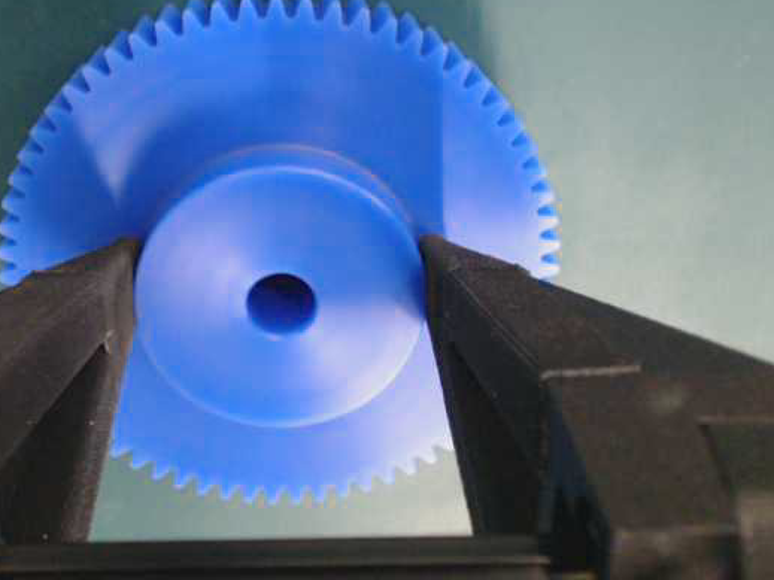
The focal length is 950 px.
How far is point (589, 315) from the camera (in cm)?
11.5
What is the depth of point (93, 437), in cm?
14.4
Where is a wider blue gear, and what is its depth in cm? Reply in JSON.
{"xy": [279, 139], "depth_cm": 15.9}
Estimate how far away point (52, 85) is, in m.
0.173
